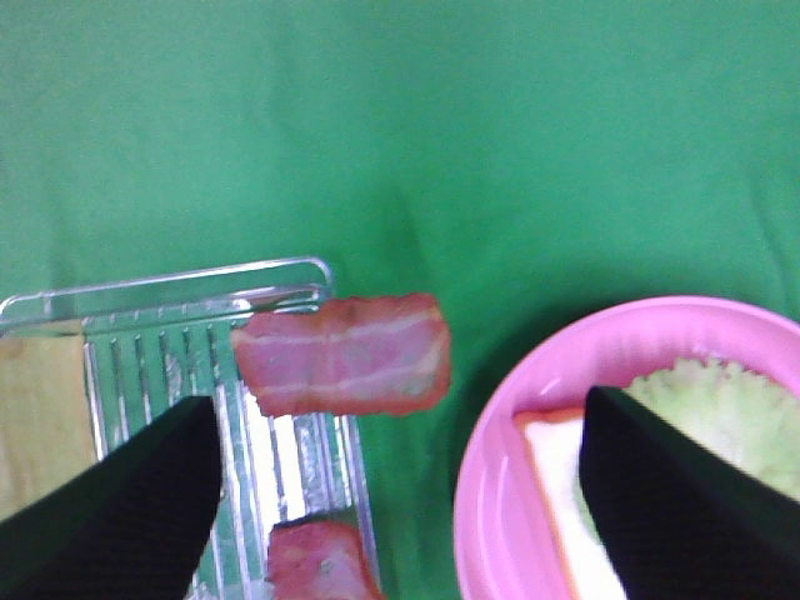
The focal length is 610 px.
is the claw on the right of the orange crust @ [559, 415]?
no
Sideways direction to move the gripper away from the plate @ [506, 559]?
left
